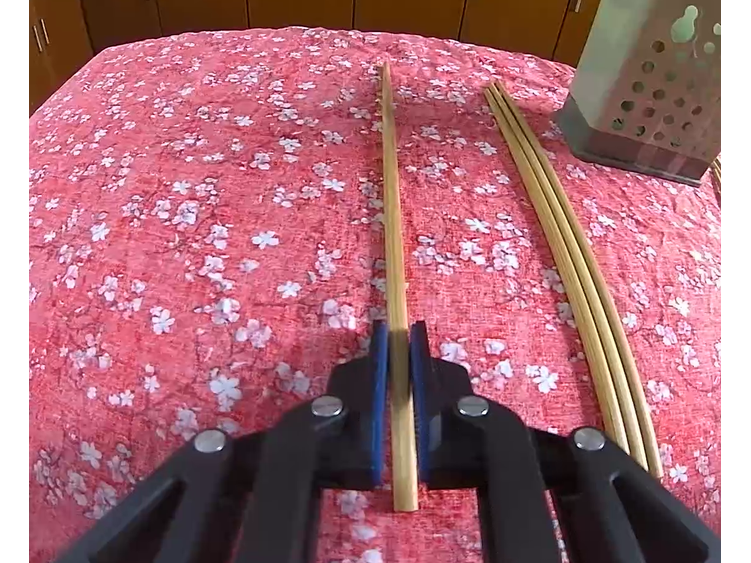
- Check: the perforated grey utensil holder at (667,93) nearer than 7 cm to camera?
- No
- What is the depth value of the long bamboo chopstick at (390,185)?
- Maybe 16.8 cm.
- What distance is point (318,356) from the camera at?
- Roughly 12.7 cm.
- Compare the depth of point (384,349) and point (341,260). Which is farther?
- That would be point (341,260).
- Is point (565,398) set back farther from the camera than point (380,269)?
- No
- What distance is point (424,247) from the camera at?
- Estimated at 15.5 cm.
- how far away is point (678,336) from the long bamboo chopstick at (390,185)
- I'd say 15.7 cm.
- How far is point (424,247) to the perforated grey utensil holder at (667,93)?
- I'd say 17.4 cm.
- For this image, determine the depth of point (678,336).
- It's roughly 13.4 cm from the lens.
